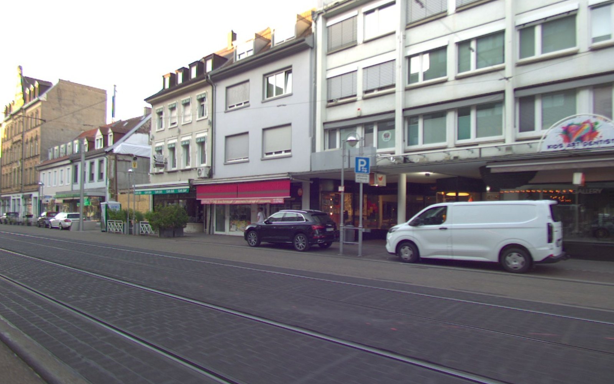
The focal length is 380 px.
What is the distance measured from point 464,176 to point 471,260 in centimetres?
793

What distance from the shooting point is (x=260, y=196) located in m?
20.8

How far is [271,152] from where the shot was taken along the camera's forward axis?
22.7 meters

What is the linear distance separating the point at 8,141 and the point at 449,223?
2921 inches

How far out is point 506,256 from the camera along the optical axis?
10750 mm

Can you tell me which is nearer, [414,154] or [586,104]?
[586,104]

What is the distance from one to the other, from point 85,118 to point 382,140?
52457mm

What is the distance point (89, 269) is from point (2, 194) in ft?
229

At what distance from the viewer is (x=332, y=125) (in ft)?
65.8

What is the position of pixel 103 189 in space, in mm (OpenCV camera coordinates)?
(-20154, -253, 37322)

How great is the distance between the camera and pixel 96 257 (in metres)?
11.5

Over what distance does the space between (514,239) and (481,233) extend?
833mm

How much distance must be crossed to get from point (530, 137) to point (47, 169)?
177 feet

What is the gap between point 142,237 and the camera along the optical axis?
2451 centimetres

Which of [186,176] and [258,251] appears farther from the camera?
[186,176]

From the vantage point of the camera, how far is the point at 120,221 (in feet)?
93.0

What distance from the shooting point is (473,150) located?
51.7 feet

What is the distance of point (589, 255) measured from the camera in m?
12.8

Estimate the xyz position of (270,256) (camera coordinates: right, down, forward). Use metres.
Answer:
(-1.35, 2.29, 13.81)

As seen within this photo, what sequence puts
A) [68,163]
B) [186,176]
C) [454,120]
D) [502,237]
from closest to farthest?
[502,237] → [454,120] → [186,176] → [68,163]

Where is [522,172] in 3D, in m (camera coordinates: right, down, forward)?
(7.61, -0.65, 13.80)

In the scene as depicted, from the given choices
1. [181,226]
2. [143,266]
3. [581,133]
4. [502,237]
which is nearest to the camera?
[143,266]

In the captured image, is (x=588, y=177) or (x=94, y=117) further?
(x=94, y=117)
